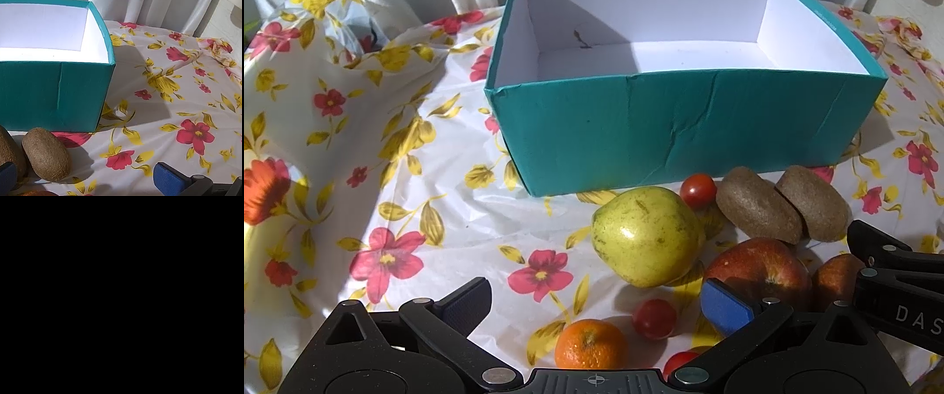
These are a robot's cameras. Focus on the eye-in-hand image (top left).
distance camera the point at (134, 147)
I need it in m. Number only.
0.276
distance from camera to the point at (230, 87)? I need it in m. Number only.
0.504
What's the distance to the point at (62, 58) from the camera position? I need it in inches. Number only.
14.9
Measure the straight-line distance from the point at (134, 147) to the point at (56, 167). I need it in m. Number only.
0.118
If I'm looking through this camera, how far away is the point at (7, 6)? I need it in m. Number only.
0.304
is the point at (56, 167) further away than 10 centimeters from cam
Yes
